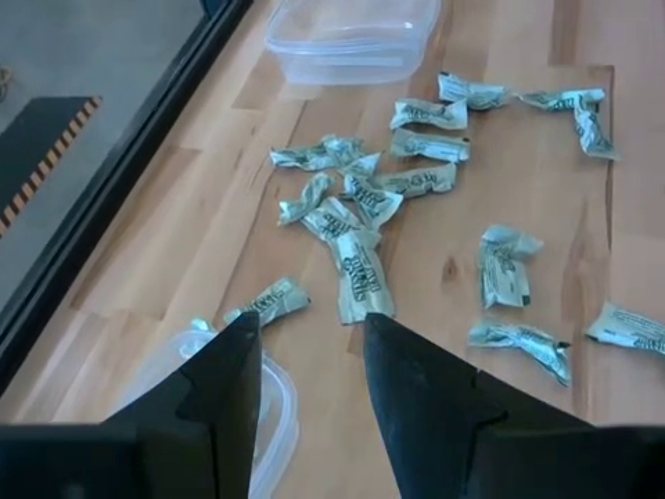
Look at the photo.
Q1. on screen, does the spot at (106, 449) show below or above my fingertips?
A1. Below

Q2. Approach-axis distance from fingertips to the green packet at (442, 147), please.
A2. 228 mm

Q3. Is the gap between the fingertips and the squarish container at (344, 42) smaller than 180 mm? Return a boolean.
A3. False

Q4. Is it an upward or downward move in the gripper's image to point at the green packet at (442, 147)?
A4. Up

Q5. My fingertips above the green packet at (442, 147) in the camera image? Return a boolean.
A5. False

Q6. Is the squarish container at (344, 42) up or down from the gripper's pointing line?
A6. Up

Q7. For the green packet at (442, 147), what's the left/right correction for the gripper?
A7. 109 mm right

